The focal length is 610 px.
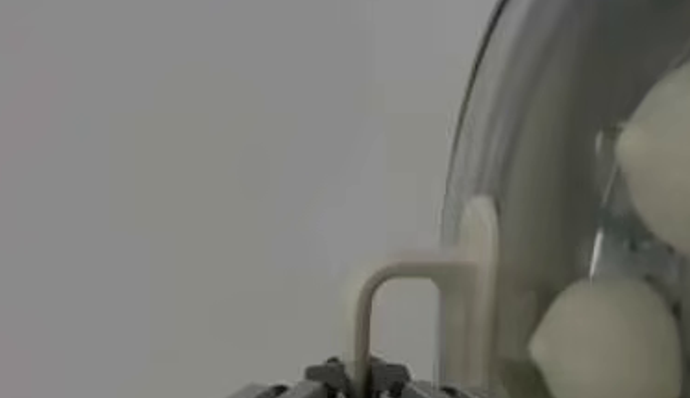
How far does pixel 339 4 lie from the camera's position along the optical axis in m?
0.508

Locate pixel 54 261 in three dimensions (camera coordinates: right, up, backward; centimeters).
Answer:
(-24.7, -5.3, -50.8)

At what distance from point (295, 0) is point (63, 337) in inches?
13.67

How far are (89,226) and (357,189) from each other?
230 millimetres

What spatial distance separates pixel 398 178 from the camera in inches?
20.65

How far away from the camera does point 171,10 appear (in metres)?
0.500

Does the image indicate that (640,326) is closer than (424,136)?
Yes

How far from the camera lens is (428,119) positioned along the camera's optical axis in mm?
520

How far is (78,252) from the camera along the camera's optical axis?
0.511m

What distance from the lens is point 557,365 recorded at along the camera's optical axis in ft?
0.869

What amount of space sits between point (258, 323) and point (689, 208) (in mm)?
389

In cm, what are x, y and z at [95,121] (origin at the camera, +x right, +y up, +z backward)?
(-20.7, 6.4, -50.0)

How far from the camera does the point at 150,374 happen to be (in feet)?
1.713

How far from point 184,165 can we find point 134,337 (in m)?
0.156

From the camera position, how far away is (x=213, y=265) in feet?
1.714

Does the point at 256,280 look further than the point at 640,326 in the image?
Yes

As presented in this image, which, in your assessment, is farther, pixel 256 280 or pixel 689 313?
pixel 256 280

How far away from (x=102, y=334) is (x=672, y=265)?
44.2 centimetres

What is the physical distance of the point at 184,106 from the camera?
0.510 meters

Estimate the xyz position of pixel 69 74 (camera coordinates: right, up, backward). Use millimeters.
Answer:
(-226, 101, -494)

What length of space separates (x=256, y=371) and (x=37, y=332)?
0.191m
